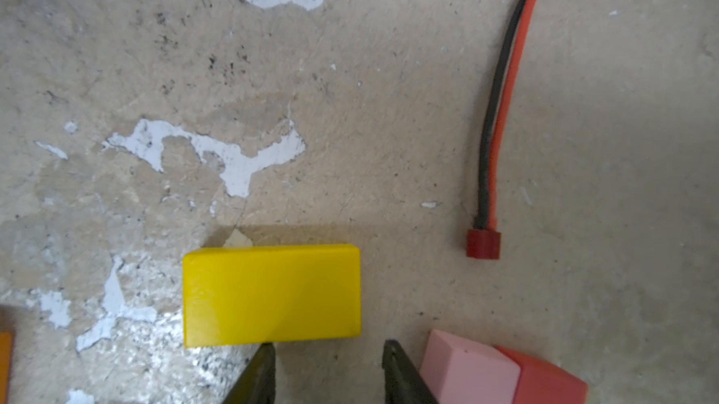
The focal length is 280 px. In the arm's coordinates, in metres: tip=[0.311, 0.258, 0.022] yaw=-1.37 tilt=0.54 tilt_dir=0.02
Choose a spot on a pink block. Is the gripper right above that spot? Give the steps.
Pink block: at (468, 373)
Where the gripper would land: (322, 343)
Error right in the picture ≈ 0.050 m
Error up in the picture ≈ -0.006 m
Picture right, in the arm's axes = (cos(yaw), sin(yaw)) = (cos(-1.37), sin(-1.37)) = (0.199, -0.980)
Picture up, in the arm's axes = (-sin(yaw), cos(yaw)) = (0.980, 0.199)
Move = error right · picture right + error up · picture up = 0.050 · (0.199, -0.980) + (-0.006) · (0.980, 0.199) = (0.004, -0.050) m
Target = tip + move = (0.311, 0.258) + (0.004, -0.050) = (0.315, 0.208) m
Length of the move = √(0.004² + (-0.050)²) = 0.050 m
Lined up (within 0.02 m)? 0.050 ≥ 0.02, so no
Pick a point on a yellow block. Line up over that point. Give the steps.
Yellow block: at (268, 293)
Where the gripper would land: (322, 343)
Error right in the picture ≈ -0.019 m
Error up in the picture ≈ 0.022 m
Picture right, in the arm's axes = (cos(yaw), sin(yaw)) = (cos(-1.37), sin(-1.37)) = (0.199, -0.980)
Picture up, in the arm's axes = (-sin(yaw), cos(yaw)) = (0.980, 0.199)
Move = error right · picture right + error up · picture up = -0.019 · (0.199, -0.980) + 0.022 · (0.980, 0.199) = (0.018, 0.023) m
Target = tip + move = (0.311, 0.258) + (0.018, 0.023) = (0.329, 0.281) m
Length of the move = √(0.018² + 0.023²) = 0.029 m
Lined up already (within 0.02 m)? 0.029 ≥ 0.02, so no
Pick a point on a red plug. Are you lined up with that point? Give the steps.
Red plug: at (482, 238)
Where the gripper would land: (322, 343)
Error right in the picture ≈ 0.061 m
Error up in the picture ≈ 0.038 m
Picture right, in the arm's axes = (cos(yaw), sin(yaw)) = (cos(-1.37), sin(-1.37)) = (0.199, -0.980)
Picture up, in the arm's axes = (-sin(yaw), cos(yaw)) = (0.980, 0.199)
Move = error right · picture right + error up · picture up = 0.061 · (0.199, -0.980) + 0.038 · (0.980, 0.199) = (0.049, -0.052) m
Target = tip + move = (0.311, 0.258) + (0.049, -0.052) = (0.360, 0.206) m
Length of the move = √(0.049² + (-0.052)²) = 0.071 m
Lined up (within 0.02 m)? 0.071 ≥ 0.02, so no
